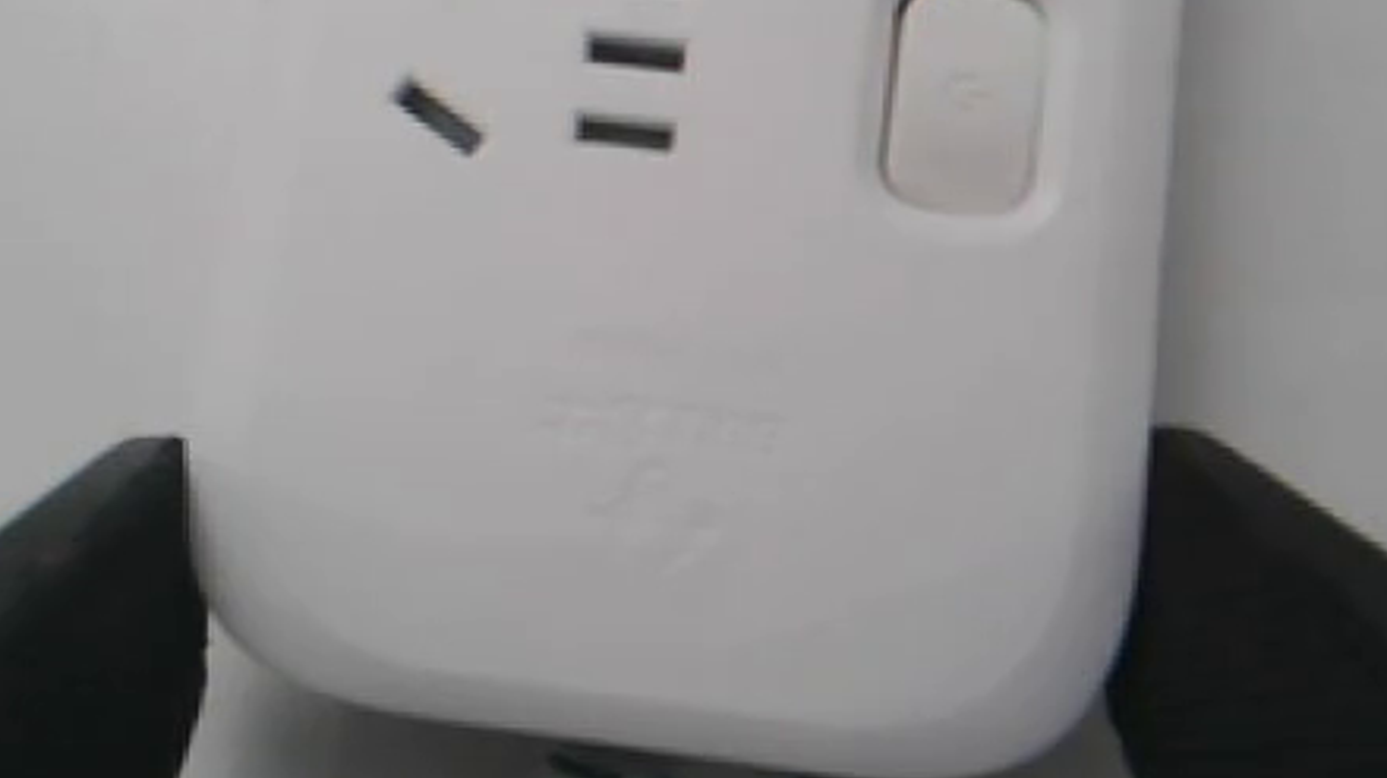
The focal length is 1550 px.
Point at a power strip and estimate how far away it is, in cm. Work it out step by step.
Pixel: (688, 329)
Edge pixels: (274, 85), (1166, 154)
Span in pixels = sqrt((1166 - 274)^2 + (154 - 85)^2) = 895 px
Physical span: about 6.4 cm
Depth = focal length * physical span / span in pixels = 1550 * 6.4 / 895 = 11.1 cm
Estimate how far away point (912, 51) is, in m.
0.11
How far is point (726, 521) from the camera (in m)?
0.10
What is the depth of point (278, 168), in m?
0.11
